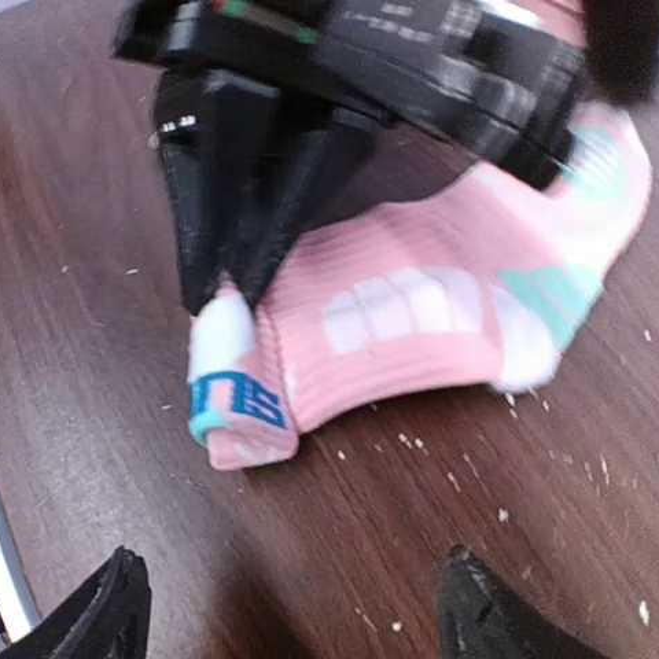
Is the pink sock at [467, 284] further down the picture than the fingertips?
No

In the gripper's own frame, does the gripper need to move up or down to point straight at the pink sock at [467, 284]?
up

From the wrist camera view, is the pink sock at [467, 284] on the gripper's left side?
No

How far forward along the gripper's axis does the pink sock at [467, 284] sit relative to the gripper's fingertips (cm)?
9.2

